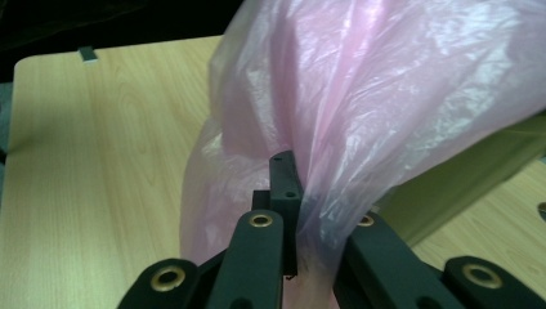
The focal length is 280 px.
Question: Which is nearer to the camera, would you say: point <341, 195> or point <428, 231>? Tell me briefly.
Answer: Looks like point <341, 195>.

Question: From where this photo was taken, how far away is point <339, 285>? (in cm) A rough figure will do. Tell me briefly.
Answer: 7 centimeters.

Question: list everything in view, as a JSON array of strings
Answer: ["translucent pink plastic bag", "light wood-grain tabletop", "black gripper with brass-coloured rings at the joints", "olive-green object behind the bag", "small dark clip-like piece at the table edge"]

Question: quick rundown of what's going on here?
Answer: A black gripper is at a crinkled, translucent pink plastic bag over a light wood-grain table. Something olive-green sits behind the bag on the right, and the area beyond the table is dark.

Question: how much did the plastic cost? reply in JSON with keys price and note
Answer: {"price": null, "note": "can't tell the price from a photo"}

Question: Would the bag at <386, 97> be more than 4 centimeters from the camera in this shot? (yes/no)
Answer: yes

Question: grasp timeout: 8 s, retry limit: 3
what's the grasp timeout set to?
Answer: The grasp timeout is 8 s.

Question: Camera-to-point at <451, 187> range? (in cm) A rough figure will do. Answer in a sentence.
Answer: It's roughly 16 centimeters from the lens.

